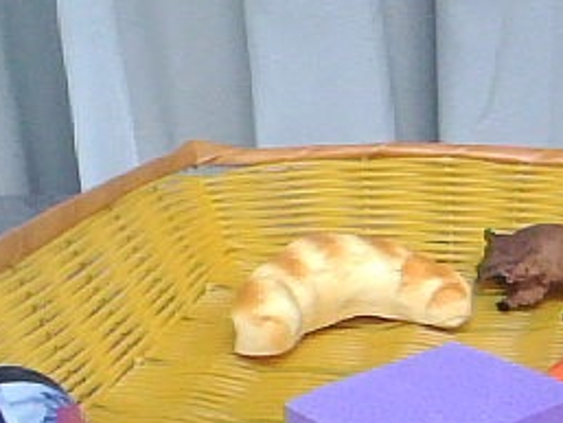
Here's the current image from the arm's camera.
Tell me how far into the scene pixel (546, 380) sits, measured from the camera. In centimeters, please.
28.5 centimeters.
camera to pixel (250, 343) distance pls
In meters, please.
0.466 meters.
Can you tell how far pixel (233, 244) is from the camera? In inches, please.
23.2 inches.
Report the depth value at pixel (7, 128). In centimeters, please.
84.2 centimeters.
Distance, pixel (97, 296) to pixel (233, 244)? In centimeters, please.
12.9 centimeters.
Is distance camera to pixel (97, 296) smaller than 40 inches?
Yes.
